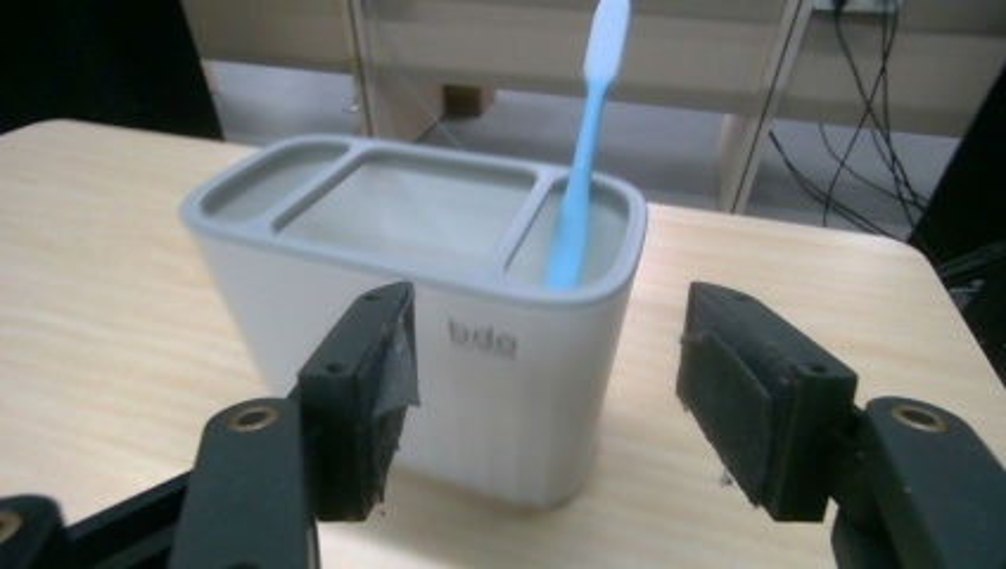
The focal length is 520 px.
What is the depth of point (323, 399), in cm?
6.8
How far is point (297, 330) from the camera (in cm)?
17.6
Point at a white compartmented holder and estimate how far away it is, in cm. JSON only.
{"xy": [340, 216], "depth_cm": 20.4}
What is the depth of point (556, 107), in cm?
221.2
